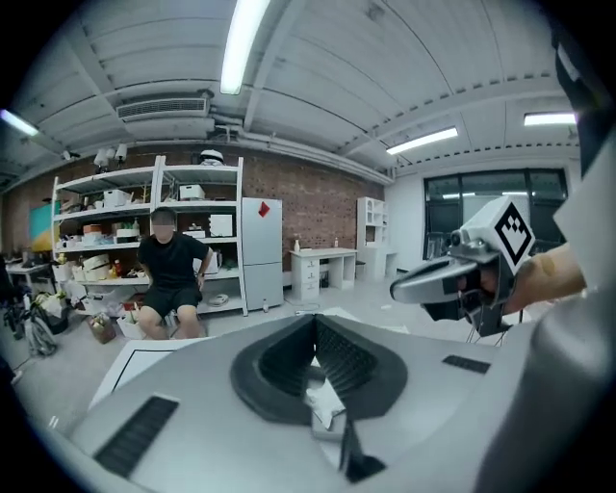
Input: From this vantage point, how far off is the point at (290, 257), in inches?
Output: Approximately 106.3 in.
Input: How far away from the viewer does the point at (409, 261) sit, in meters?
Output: 3.447 m, roughly.
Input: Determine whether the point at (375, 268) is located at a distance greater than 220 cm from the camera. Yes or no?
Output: yes
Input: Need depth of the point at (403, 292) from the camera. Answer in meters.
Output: About 0.159 m.
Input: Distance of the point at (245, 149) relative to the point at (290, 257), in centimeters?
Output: About 208.7 cm apart.
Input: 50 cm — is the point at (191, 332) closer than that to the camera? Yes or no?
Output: no
